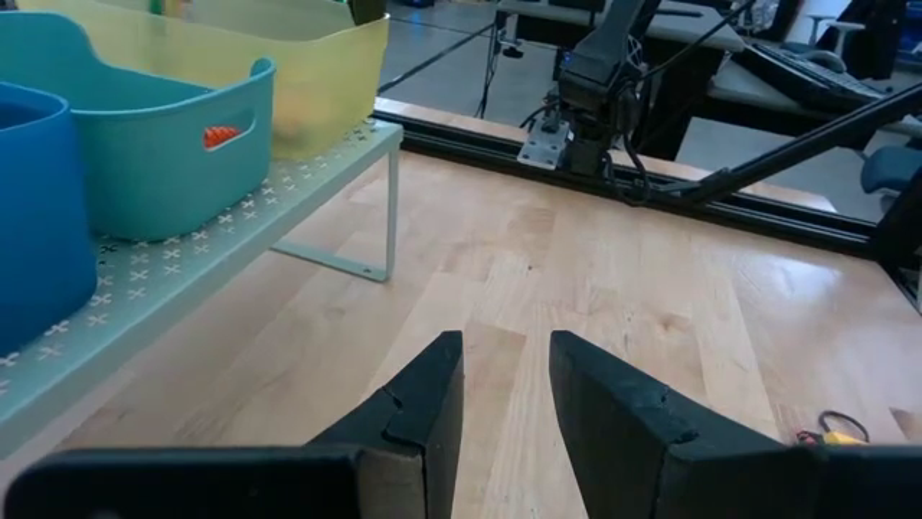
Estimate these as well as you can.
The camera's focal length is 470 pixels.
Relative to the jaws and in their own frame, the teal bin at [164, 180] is 12.7 centimeters left, 2.4 centimeters up and 8.4 centimeters forward.
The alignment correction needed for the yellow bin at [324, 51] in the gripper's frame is 8.8 centimeters left and 7.8 centimeters up.
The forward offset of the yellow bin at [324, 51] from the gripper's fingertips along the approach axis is 18.4 centimeters.
